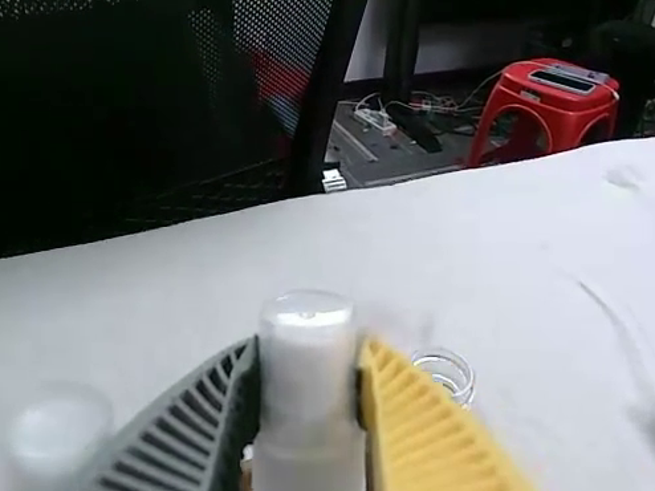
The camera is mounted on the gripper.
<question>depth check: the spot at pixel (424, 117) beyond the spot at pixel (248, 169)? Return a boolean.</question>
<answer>True</answer>
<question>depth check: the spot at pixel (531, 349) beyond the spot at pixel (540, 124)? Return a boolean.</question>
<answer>False</answer>
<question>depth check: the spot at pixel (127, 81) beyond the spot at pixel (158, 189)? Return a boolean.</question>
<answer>False</answer>
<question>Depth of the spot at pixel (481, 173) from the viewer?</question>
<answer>Depth: 46.6 cm.</answer>
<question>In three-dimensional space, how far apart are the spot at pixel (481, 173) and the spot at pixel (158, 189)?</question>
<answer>It comes to 27.6 cm.</answer>
